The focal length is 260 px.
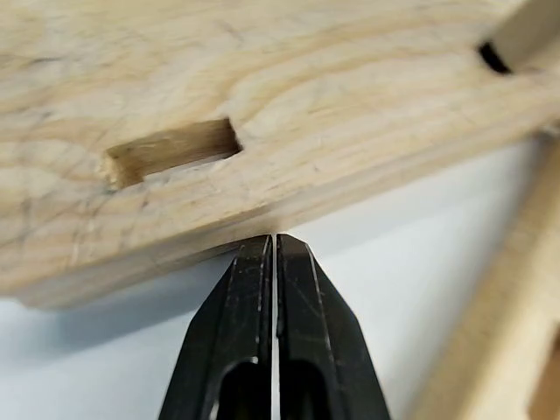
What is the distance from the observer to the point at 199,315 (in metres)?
0.090
